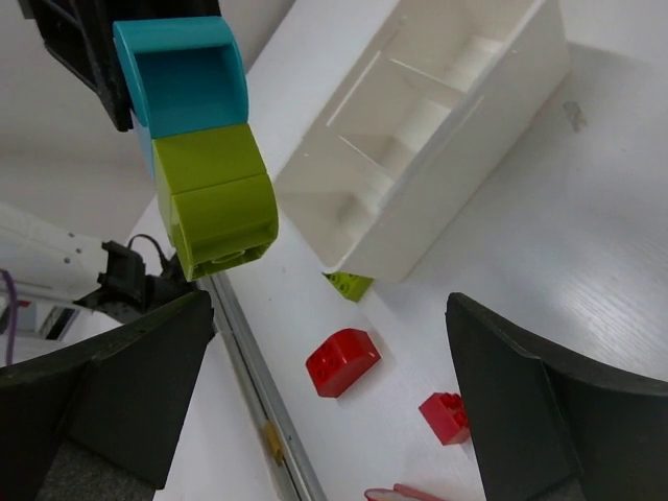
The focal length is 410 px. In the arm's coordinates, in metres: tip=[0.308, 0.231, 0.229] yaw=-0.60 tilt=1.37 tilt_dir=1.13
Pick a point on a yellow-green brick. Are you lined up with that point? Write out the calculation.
Yellow-green brick: pixel (214, 198)
Going straight down, the gripper lands at: (517, 370)
Error right in the image ~ -0.007 m
Error up in the image ~ 0.022 m
Image right, in the arm's axes = (cos(yaw), sin(yaw)) = (cos(-0.60), sin(-0.60)) = (0.825, -0.565)
Image up, in the arm's axes = (-sin(yaw), cos(yaw)) = (0.565, 0.825)
Move = error right * image right + error up * image up = -0.007 * (0.825, -0.565) + 0.022 * (0.565, 0.825) = (0.007, 0.022) m
New position = tip + move = (0.308, 0.231) + (0.007, 0.022) = (0.315, 0.253) m
Length of the move = sqrt(0.007**2 + 0.022**2) = 0.023 m
Lined up (within 0.02 m)? 0.023 >= 0.02, so no
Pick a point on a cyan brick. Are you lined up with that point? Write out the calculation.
Cyan brick: pixel (183, 73)
Going straight down, the gripper lands at: (517, 370)
Error right in the image ~ -0.001 m
Error up in the image ~ 0.054 m
Image right, in the arm's axes = (cos(yaw), sin(yaw)) = (cos(-0.60), sin(-0.60)) = (0.825, -0.565)
Image up, in the arm's axes = (-sin(yaw), cos(yaw)) = (0.565, 0.825)
Move = error right * image right + error up * image up = -0.001 * (0.825, -0.565) + 0.054 * (0.565, 0.825) = (0.030, 0.045) m
New position = tip + move = (0.308, 0.231) + (0.030, 0.045) = (0.338, 0.276) m
Length of the move = sqrt(0.030**2 + 0.045**2) = 0.054 m
Lined up (within 0.02 m)? 0.054 >= 0.02, so no
